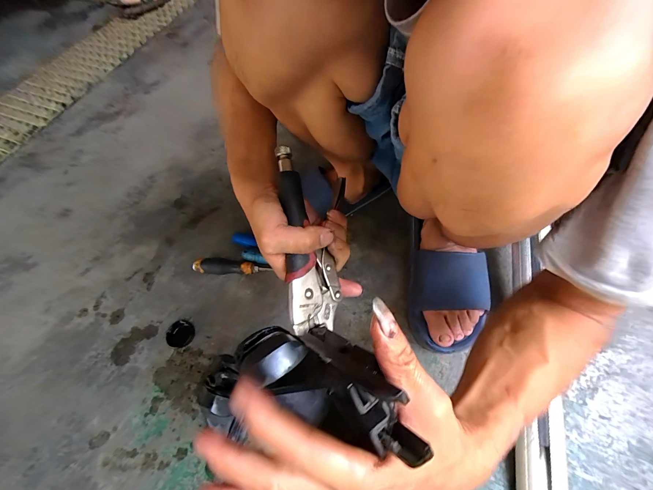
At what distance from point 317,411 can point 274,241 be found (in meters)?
0.14

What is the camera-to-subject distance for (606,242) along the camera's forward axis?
207 mm

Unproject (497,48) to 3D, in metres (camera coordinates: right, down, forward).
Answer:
(0.069, -0.079, 0.115)

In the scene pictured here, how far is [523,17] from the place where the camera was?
0.11 meters

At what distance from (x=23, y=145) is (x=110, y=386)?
0.79 metres

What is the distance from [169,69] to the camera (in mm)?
930

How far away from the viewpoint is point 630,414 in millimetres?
406

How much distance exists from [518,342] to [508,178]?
0.21 metres

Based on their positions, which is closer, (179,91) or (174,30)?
(179,91)

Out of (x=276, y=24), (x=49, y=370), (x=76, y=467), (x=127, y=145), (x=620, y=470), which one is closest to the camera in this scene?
(x=276, y=24)

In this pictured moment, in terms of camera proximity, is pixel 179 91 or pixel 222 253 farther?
pixel 179 91

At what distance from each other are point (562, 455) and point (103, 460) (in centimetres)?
63.2

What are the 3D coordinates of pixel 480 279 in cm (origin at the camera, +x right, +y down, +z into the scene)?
(24.4, 5.6, 45.5)

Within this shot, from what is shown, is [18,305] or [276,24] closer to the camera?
[276,24]

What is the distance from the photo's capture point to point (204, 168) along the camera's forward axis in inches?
28.21

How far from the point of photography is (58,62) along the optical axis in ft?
3.31

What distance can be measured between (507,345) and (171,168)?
30.09 inches

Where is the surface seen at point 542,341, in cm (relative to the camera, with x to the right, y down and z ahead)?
(19.5, 8.7, 25.7)

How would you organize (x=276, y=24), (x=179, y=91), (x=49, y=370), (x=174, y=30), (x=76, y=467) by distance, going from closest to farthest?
1. (x=276, y=24)
2. (x=76, y=467)
3. (x=49, y=370)
4. (x=179, y=91)
5. (x=174, y=30)

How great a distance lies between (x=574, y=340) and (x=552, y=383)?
48 mm

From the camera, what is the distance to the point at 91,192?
2.242 ft

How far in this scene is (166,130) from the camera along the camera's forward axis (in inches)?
31.27

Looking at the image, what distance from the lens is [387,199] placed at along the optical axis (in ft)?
1.90
